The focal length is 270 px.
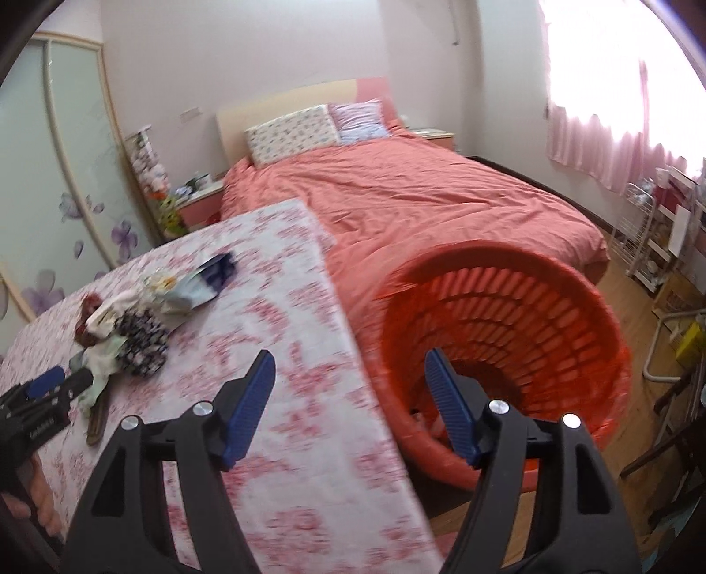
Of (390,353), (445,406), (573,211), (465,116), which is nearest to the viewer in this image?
(445,406)

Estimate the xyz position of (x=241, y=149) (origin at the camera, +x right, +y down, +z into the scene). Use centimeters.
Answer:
(-87.9, -110.7, 183.8)

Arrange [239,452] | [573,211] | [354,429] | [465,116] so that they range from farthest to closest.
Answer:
[465,116], [573,211], [354,429], [239,452]

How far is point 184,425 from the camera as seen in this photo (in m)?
0.062

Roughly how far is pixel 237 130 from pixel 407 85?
63.30 inches

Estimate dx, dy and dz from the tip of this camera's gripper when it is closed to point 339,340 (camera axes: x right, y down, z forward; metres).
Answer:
(-0.011, 0.007, 0.096)

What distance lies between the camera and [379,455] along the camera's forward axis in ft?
0.491

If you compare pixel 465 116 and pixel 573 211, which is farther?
pixel 465 116

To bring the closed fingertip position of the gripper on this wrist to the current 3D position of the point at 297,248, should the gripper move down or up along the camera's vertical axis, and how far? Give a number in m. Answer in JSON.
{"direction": "up", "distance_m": 0.089}

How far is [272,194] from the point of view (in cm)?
128.7

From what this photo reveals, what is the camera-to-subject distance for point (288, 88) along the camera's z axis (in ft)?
5.759

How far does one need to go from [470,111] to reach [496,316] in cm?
303.9

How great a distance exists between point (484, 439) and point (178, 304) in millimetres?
286

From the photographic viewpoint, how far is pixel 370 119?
192.6cm

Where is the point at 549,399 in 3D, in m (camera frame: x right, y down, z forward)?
(0.268, 0.151, 0.273)

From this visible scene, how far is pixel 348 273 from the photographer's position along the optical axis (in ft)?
2.233

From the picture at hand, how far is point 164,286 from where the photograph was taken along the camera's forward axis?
0.303 meters

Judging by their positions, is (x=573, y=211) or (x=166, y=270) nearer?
(x=166, y=270)

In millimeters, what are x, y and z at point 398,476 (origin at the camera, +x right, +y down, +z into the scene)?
(29, 116, 136)

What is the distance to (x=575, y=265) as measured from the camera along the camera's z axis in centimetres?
71.3

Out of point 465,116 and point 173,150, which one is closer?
point 173,150

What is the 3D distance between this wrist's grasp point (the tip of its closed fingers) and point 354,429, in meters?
0.068

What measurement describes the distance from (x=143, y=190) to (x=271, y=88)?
140.2 cm

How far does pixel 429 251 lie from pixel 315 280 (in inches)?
5.23

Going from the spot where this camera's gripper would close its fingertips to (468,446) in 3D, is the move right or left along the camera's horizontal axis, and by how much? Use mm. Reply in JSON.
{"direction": "right", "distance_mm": 34}

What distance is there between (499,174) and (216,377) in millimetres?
1452

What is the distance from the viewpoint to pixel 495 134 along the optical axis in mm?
2267
